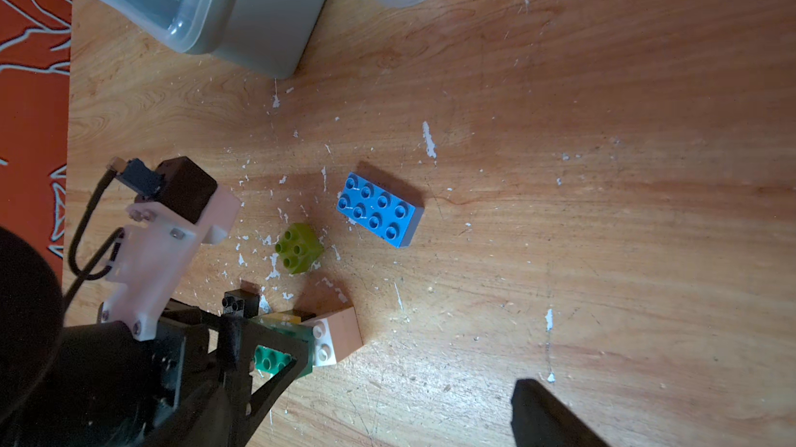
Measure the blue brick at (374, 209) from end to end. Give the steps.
Real size ~ 6.6 cm
Edges: (342, 193), (415, 230)
Apparent size = sqrt((415 - 342)**2 + (230 - 193)**2) = 82 px
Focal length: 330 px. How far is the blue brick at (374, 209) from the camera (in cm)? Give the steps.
Distance = focal length * real size / apparent size = 330 * 6.6 / 82 = 26.6 cm
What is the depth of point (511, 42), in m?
0.216
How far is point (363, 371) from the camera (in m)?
0.271
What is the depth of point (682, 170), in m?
0.171
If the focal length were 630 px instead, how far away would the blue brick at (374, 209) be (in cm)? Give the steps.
Distance = focal length * real size / apparent size = 630 * 6.6 / 82 = 50.7 cm
